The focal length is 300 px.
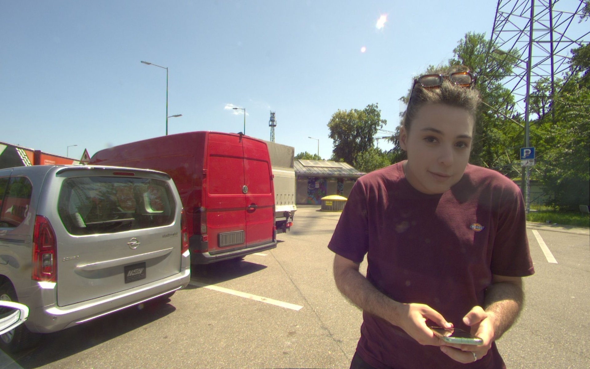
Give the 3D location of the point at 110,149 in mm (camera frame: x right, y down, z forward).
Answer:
(-4257, -900, 6959)

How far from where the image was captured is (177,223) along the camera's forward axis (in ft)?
12.8

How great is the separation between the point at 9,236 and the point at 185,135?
2919 millimetres

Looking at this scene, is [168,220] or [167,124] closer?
[168,220]

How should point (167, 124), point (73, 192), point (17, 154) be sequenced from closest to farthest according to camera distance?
point (73, 192) < point (17, 154) < point (167, 124)

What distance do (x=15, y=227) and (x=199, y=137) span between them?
8.97 ft

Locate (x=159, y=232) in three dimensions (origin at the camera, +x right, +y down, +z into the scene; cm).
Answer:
(-162, 49, 358)

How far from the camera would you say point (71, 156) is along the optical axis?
74.7 ft

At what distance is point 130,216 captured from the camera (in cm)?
328

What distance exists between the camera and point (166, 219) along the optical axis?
3787 millimetres

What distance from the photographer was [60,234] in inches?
108

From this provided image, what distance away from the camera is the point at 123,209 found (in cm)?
325

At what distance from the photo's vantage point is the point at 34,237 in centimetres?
267

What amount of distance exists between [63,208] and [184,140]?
2.64 metres

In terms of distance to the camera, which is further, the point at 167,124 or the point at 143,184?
the point at 167,124

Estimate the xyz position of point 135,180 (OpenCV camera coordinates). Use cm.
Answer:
(-187, -11, 353)

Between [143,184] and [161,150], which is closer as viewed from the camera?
[143,184]

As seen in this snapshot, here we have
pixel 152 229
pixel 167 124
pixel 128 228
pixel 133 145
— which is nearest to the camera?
pixel 128 228

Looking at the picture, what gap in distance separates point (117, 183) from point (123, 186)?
0.30ft

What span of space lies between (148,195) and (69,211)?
862mm

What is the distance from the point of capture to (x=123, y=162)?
6475 mm

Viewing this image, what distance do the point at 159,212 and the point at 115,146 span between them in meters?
4.29

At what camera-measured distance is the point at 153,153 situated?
5818mm
